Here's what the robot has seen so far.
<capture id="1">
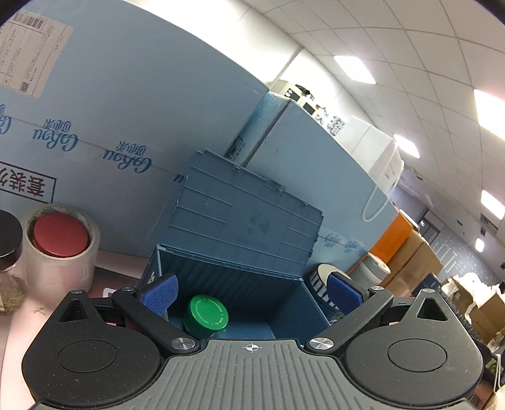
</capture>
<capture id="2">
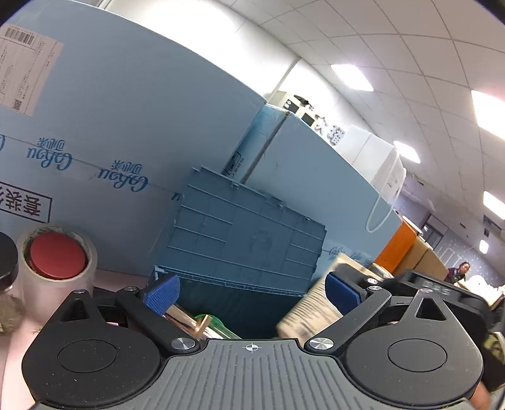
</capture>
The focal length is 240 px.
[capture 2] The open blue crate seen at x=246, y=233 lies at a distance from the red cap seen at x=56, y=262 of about 19.4 cm.
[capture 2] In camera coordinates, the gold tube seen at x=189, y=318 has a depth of 19.8 cm.
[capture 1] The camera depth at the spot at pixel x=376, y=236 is 52.4 cm.
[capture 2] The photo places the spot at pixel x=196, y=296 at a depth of 22.8 cm.
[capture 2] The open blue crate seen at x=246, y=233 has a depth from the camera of 24.2 cm.
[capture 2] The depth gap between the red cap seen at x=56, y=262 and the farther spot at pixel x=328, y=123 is 405.7 cm.
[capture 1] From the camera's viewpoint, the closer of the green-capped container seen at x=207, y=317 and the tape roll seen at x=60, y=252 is the tape roll.
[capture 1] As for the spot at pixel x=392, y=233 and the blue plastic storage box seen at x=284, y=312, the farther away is the spot at pixel x=392, y=233.
